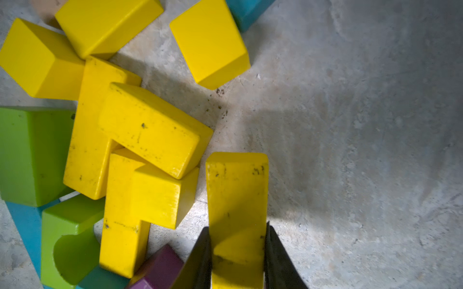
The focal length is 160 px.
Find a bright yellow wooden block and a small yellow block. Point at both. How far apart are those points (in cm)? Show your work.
Bright yellow wooden block: pixel (47, 71), depth ≈ 9.5 cm
Small yellow block: pixel (205, 30), depth ≈ 8.3 cm
Offset across the image ≈ 9.6 cm
Depth offset = 9.5 - 8.3 = 1.2 cm
Straight-line distance = √(offset across the image² + depth offset²) = √(9.6² + 1.2²) = 9.7 cm
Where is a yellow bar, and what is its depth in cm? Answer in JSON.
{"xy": [92, 147], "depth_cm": 11.4}
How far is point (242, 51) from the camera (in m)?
0.084
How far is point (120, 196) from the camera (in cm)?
11.7
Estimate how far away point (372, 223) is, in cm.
11.7
